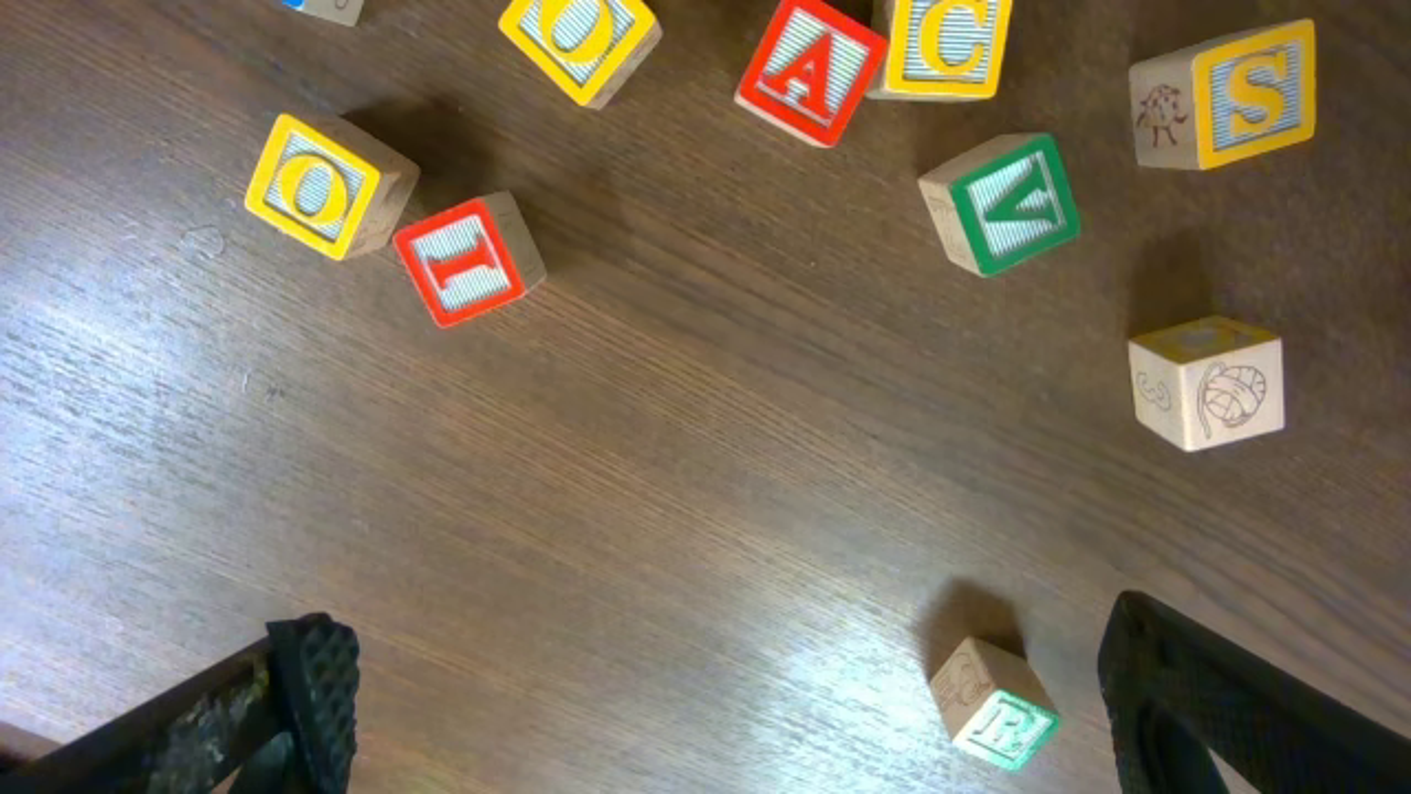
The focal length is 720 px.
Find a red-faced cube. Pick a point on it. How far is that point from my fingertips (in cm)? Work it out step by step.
Where the fingertips would meet: pixel (699, 651), depth ~ 9.5 cm
Red-faced cube: pixel (821, 54), depth ~ 18.6 cm
Forward = object depth - fingertip depth = 18.6 - 9.5 = 9.1 cm
Right of the fingertips ~ 3.1 cm
Down from the fingertips ~ -12.3 cm
Straight-line distance = sqrt(forward**2 + right**2 + down**2) = sqrt(9.1**2 + 3.1**2 + (-12.3)**2) = 15.6 cm
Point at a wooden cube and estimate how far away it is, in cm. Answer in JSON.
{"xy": [1226, 91], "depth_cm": 18.6}
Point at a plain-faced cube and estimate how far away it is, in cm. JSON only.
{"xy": [986, 691], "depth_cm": 25.7}
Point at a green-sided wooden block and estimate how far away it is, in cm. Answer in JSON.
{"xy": [997, 195], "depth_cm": 19.8}
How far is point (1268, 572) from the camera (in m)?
0.271
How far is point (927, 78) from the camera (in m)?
0.188
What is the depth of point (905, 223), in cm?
23.0
